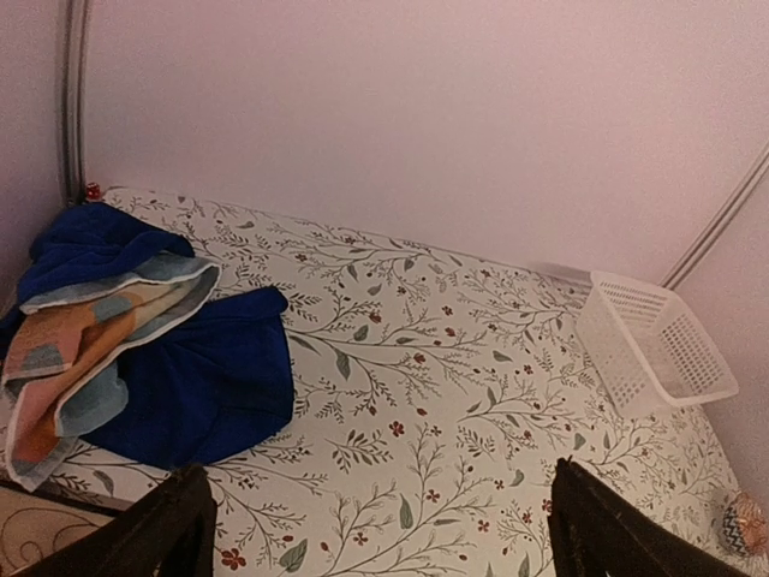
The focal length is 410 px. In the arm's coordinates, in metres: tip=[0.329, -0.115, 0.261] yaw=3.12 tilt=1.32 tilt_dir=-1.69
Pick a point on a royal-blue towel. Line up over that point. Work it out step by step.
Royal-blue towel: pixel (206, 385)
Where the gripper would land: below the image
Offset right in the image ~ -0.078 m
Offset up in the image ~ 0.164 m
Image right, in the arm's axes = (cos(yaw), sin(yaw)) = (cos(3.12), sin(3.12)) = (-1.000, 0.022)
Image up, in the arm's axes = (-sin(yaw), cos(yaw)) = (-0.022, -1.000)
Move = offset right * image right + offset up * image up = -0.078 * (-1.000, 0.022) + 0.164 * (-0.022, -1.000) = (0.074, -0.166) m
Target = tip + move = (0.329, -0.115) + (0.074, -0.166) = (0.403, -0.281) m
Distance to move = sqrt(0.074**2 + (-0.166)**2) = 0.182 m
Already lined up (within 0.02 m)? 0.182 >= 0.02, so no
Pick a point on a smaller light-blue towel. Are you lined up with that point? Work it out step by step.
Smaller light-blue towel: pixel (97, 325)
Where the gripper would land: below the image
Offset right in the image ~ -0.187 m
Offset up in the image ~ 0.165 m
Image right, in the arm's axes = (cos(yaw), sin(yaw)) = (cos(3.12), sin(3.12)) = (-1.000, 0.022)
Image up, in the arm's axes = (-sin(yaw), cos(yaw)) = (-0.022, -1.000)
Move = offset right * image right + offset up * image up = -0.187 * (-1.000, 0.022) + 0.165 * (-0.022, -1.000) = (0.183, -0.169) m
Target = tip + move = (0.329, -0.115) + (0.183, -0.169) = (0.512, -0.284) m
Distance to move = sqrt(0.183**2 + (-0.169)**2) = 0.249 m
Lined up (within 0.02 m)? 0.249 >= 0.02, so no
